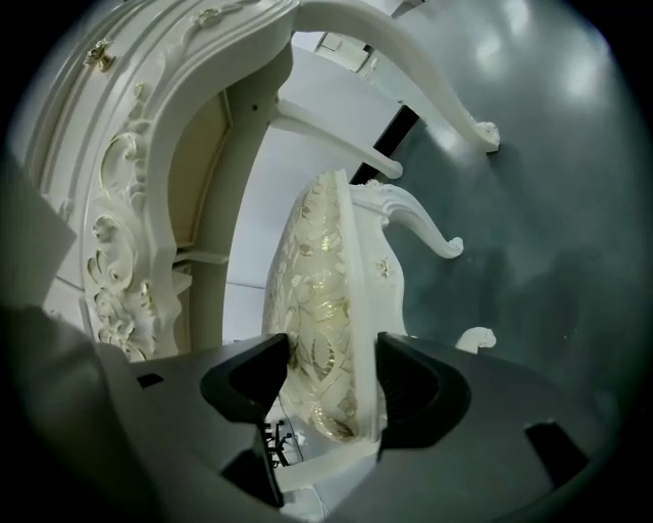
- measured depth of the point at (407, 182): 20 inches.
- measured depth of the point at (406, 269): 18 inches.
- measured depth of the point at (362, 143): 18 inches.
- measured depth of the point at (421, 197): 18 inches.
